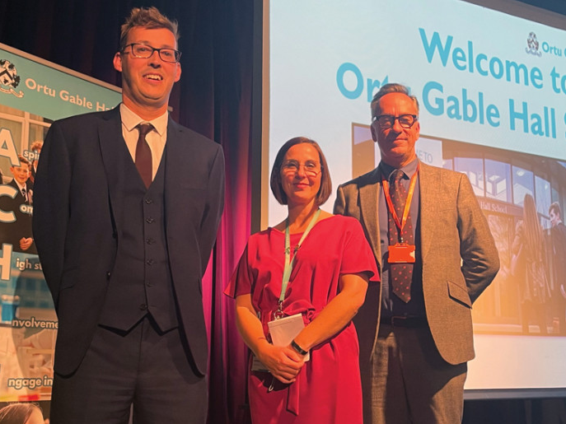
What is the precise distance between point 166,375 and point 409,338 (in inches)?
43.4

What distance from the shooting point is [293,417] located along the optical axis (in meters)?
2.64

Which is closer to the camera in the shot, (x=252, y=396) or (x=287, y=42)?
(x=252, y=396)

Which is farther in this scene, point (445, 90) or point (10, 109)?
point (445, 90)

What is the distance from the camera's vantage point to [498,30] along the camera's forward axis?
430 centimetres

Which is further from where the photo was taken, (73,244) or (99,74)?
(99,74)

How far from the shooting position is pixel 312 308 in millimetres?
2721

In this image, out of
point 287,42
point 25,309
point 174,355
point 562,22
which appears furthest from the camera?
point 562,22

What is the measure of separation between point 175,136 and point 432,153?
5.59ft

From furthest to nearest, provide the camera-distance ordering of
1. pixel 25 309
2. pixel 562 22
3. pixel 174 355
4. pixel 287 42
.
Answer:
pixel 562 22, pixel 287 42, pixel 25 309, pixel 174 355

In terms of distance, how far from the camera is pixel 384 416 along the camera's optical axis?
9.69ft

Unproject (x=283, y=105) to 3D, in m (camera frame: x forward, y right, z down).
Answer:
(3.50, 0.00, -0.52)

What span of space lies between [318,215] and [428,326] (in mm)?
660

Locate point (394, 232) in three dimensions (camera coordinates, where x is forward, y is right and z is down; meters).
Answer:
(3.12, 0.48, 0.09)

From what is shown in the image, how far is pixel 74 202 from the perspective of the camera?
247 cm

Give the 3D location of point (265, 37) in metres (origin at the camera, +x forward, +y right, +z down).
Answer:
(3.53, -0.08, -0.85)

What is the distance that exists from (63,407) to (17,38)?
7.42ft

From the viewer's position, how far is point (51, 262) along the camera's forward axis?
241 centimetres

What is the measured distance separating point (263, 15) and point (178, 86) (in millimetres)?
866

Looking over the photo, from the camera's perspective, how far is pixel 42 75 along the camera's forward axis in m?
3.04

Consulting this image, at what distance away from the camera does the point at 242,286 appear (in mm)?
2845

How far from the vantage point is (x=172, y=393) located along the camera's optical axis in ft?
7.65

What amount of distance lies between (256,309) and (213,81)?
6.35 ft
